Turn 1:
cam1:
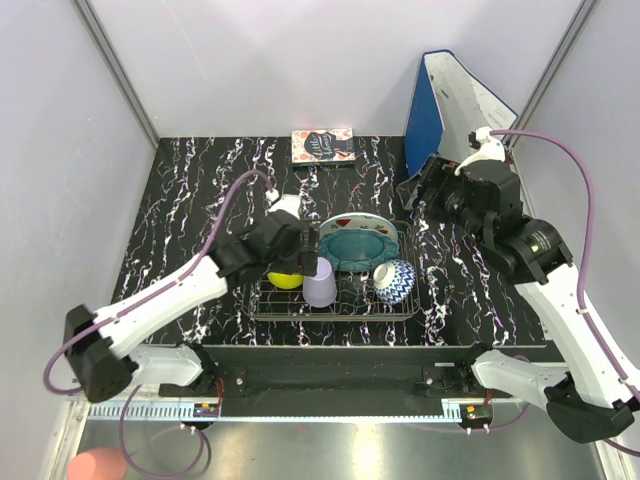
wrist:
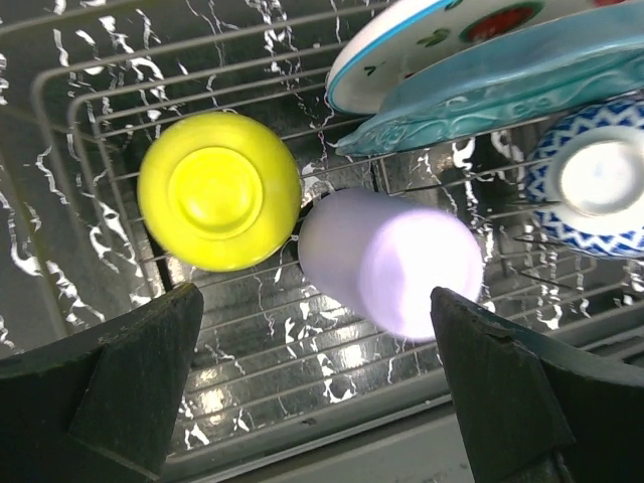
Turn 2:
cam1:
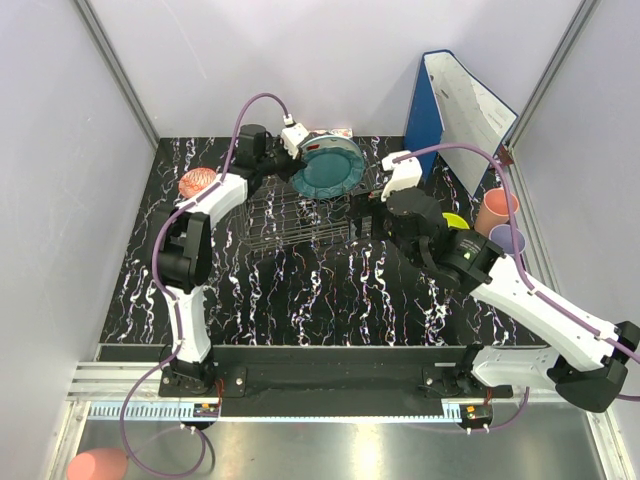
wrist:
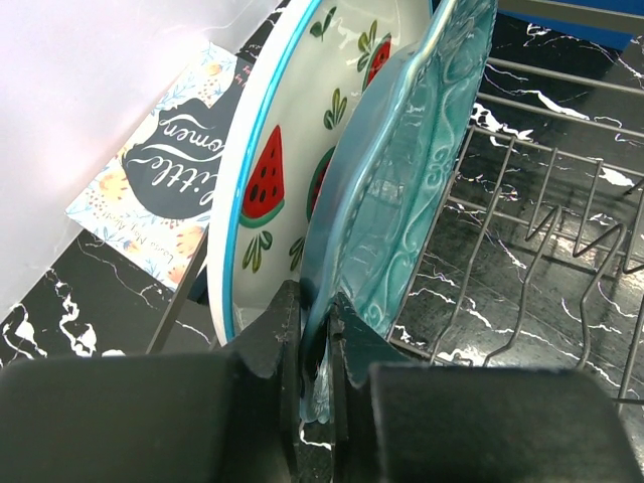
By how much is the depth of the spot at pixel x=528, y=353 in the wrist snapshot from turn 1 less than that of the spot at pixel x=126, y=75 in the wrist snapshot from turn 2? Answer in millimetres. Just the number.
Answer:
224
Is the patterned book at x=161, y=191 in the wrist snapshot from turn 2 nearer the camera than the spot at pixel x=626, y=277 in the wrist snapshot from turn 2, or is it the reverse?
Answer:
spot at pixel x=626, y=277 in the wrist snapshot from turn 2
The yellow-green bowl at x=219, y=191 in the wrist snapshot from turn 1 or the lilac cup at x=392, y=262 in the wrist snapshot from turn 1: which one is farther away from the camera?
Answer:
yellow-green bowl
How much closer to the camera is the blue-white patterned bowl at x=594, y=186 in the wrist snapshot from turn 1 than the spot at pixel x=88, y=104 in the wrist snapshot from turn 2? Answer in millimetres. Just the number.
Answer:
51
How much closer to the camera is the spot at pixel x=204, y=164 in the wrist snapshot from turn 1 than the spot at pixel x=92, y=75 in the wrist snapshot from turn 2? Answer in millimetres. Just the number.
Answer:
68
